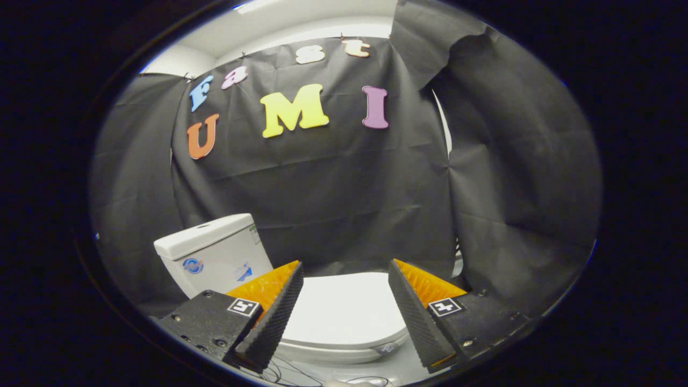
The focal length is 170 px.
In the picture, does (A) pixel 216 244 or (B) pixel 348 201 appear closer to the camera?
(A) pixel 216 244

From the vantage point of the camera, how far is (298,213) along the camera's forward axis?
1023mm

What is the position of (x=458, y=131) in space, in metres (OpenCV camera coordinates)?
(0.559, -0.379, 0.695)

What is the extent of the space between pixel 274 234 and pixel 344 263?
0.539m

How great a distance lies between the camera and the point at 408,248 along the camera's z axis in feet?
3.623

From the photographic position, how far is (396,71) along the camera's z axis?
2.694 ft

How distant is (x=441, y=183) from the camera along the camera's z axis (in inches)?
37.18

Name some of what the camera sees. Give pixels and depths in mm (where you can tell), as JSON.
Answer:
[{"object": "black cloth wall", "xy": [344, 204], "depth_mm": 1050}, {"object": "small square marker", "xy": [244, 306]}, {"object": "tank", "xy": [214, 255], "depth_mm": 309}, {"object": "toilet lid", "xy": [344, 312]}]

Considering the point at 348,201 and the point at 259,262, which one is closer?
the point at 259,262

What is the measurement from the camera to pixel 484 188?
62.2cm

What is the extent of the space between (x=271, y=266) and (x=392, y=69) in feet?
4.709

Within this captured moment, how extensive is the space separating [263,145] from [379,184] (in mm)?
754

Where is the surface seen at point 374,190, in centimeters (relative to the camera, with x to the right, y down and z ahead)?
(15.9, -4.2, 105.5)

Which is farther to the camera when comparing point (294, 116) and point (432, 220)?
point (432, 220)

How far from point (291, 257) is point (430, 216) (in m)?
0.975

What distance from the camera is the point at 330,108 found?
881 mm

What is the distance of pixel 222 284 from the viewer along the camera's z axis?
292 mm

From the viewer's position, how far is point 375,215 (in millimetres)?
1089
